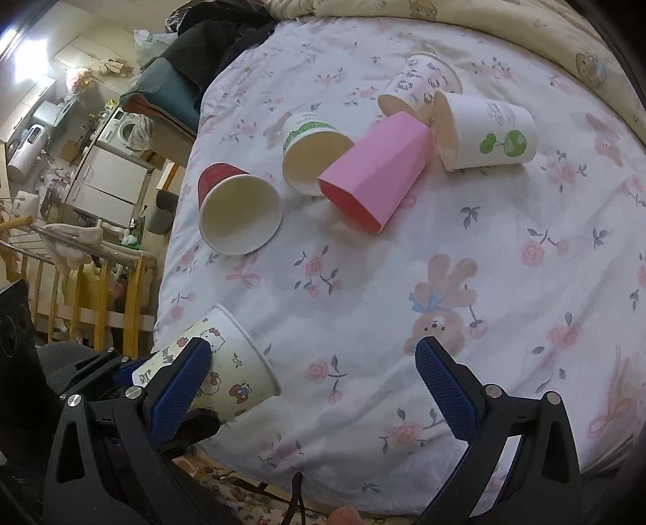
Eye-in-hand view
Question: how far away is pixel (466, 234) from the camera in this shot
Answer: 16.7 cm

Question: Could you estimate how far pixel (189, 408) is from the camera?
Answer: 9.9 cm

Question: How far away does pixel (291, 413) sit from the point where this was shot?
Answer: 19.1 cm

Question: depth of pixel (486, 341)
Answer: 13.5 cm

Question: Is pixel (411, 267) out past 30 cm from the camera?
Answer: Nope

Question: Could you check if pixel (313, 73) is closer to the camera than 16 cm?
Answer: Nope

